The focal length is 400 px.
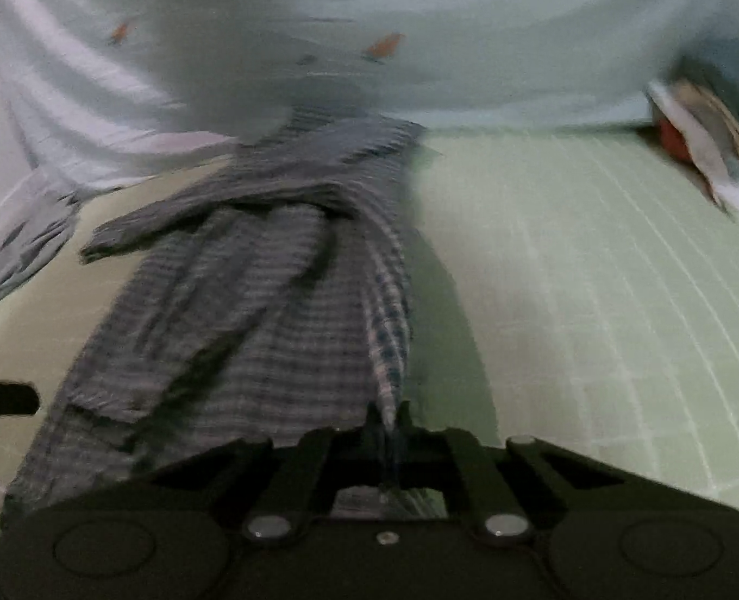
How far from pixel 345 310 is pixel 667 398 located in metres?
0.229

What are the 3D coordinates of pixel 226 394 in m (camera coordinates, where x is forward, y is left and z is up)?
(0.240, 0.091, -0.059)

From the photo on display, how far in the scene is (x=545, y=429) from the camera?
0.202 meters

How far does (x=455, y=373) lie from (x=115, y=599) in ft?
0.742

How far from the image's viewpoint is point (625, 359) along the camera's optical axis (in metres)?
0.227

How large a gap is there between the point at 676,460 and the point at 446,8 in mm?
544

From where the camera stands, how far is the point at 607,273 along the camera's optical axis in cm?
29.3

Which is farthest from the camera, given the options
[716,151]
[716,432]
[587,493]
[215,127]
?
[215,127]

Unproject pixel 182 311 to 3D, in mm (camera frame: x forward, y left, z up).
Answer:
(288, 144, -8)

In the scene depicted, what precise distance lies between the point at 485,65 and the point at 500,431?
0.512 metres

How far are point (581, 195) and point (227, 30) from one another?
533 mm

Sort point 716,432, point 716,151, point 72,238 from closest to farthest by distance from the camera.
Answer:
point 716,432
point 716,151
point 72,238

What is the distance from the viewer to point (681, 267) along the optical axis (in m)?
0.287

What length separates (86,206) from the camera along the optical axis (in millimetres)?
623

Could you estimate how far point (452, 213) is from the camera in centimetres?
39.0

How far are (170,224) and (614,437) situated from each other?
448 mm

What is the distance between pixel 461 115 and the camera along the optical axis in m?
0.579

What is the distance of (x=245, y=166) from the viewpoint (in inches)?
17.12

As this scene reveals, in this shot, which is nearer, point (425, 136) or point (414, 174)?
point (414, 174)

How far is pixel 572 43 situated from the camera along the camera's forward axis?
44.0 centimetres

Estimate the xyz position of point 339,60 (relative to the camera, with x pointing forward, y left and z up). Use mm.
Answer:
(514, 48, 347)

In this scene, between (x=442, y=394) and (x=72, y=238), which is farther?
(x=72, y=238)

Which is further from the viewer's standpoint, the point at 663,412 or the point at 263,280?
the point at 263,280
